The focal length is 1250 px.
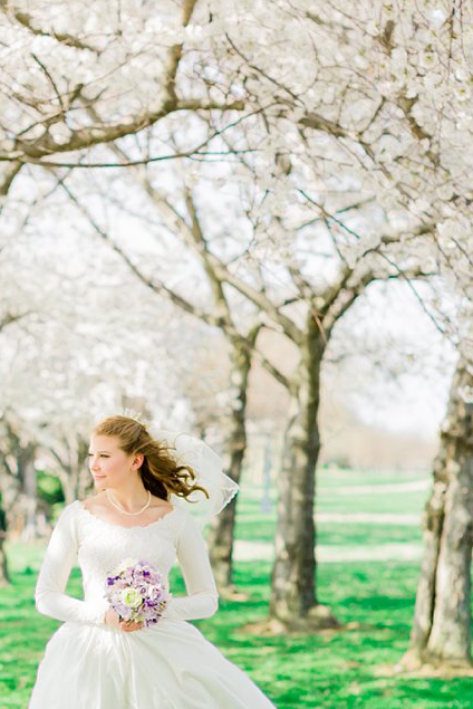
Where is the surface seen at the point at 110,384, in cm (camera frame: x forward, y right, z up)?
(2947, -296, -71)

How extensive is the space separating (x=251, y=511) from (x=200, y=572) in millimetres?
55679

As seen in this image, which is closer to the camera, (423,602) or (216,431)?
(423,602)

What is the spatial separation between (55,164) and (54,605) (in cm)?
320

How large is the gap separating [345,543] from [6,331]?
13794mm

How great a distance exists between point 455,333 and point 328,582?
635 inches

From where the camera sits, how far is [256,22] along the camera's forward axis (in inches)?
350

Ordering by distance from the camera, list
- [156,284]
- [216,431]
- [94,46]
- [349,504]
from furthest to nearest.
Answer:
[349,504] → [216,431] → [156,284] → [94,46]

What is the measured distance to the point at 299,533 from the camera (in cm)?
1660

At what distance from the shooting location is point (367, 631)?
16606 mm

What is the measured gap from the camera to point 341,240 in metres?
11.0

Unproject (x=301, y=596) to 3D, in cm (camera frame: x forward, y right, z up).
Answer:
(1661, 86, -320)

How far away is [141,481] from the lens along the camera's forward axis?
6.39 metres

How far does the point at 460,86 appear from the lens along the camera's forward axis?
272 inches

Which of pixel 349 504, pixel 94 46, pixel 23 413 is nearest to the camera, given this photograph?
pixel 94 46

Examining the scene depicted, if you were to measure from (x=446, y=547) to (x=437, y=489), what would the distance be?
621 millimetres

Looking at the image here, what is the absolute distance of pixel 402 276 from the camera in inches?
336

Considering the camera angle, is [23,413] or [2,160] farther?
[23,413]

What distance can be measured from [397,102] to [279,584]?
996 cm

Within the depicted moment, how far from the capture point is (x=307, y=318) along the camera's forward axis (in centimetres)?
1660

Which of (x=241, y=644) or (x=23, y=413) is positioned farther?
(x=23, y=413)

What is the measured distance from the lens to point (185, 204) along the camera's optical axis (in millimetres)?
18480

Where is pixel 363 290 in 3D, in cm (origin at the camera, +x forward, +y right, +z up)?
(1631, 162, 82)
